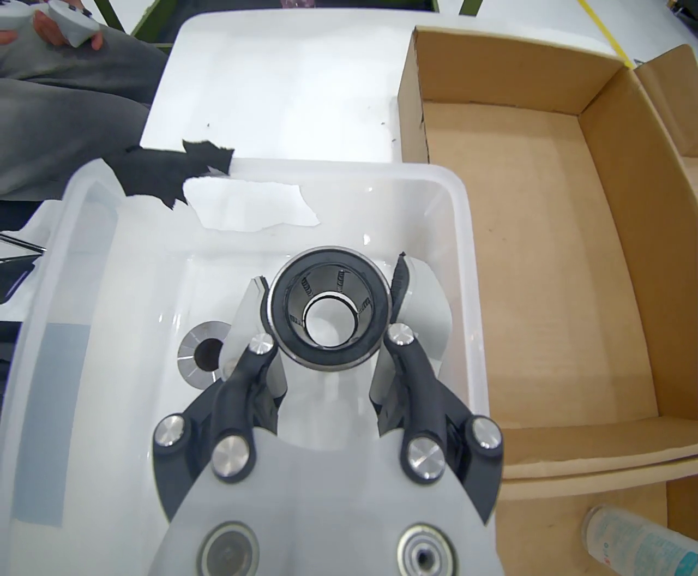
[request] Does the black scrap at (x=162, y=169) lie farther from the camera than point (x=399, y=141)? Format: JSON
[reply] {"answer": false}
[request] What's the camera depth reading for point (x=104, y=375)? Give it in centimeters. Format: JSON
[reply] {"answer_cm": 14.7}
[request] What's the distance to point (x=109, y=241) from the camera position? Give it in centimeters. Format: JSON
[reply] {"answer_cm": 14.6}
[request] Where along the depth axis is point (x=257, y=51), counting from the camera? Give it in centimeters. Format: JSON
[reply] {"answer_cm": 29.3}
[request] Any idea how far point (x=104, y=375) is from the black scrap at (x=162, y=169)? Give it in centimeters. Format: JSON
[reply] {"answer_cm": 12.4}
